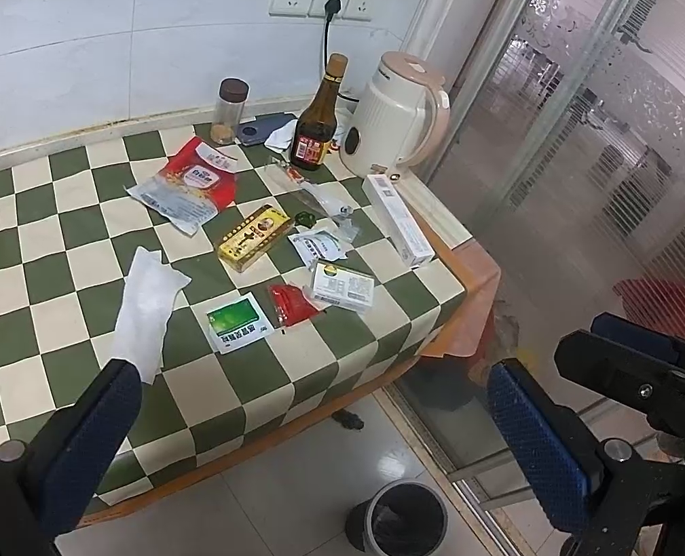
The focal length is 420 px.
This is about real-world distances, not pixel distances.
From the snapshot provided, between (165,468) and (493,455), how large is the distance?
1.02m

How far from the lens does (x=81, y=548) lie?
2.674 feet

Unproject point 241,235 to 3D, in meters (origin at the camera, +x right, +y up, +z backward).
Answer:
(-0.163, 0.067, -0.651)

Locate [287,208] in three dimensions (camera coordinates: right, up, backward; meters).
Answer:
(-0.099, 0.126, -0.738)

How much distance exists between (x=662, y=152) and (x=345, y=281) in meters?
0.64

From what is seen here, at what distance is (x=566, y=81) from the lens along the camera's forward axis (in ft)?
2.21

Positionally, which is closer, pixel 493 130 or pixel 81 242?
pixel 81 242

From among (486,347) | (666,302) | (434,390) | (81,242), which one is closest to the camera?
(81,242)

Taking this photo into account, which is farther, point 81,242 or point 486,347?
point 486,347

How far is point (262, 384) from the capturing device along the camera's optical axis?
1.749ft

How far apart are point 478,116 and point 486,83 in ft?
0.28

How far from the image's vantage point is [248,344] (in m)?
0.56

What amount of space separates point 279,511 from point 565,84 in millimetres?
1334

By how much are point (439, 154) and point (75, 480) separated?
1.02 meters

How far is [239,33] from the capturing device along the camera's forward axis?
0.68 m

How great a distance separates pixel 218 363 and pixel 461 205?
0.73m

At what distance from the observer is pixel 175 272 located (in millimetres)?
584

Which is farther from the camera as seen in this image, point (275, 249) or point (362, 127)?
point (362, 127)

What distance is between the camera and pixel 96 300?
51.5 centimetres

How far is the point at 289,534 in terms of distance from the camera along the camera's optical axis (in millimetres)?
1074

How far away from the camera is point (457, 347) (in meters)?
0.92

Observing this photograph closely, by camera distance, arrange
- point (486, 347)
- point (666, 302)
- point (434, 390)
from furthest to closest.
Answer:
point (434, 390) → point (486, 347) → point (666, 302)

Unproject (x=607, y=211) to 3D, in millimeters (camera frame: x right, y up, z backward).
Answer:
(542, 119, -708)
